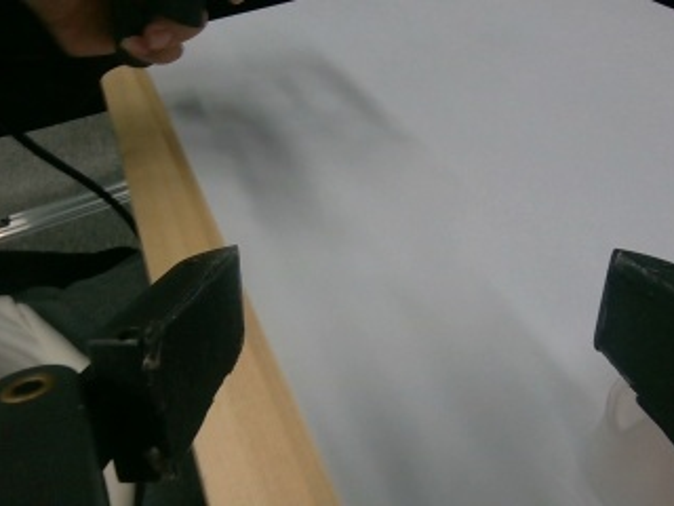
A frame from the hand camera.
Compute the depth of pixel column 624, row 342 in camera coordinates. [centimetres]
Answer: 8.3 cm
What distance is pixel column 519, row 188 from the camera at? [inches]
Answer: 11.7 in
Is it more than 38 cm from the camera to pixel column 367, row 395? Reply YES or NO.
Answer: NO
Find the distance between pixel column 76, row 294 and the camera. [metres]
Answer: 0.356 m
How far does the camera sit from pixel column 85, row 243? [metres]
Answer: 1.226 m
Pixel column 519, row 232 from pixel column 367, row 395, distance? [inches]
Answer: 5.4 in
